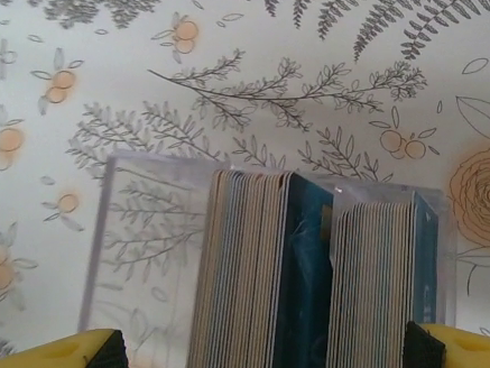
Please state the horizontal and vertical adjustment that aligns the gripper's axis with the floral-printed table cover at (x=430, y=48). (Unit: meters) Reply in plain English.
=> You'd move 0.074 m right and 0.043 m up.
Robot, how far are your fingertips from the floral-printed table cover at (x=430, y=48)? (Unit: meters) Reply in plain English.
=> I'd put it at 0.154 m.
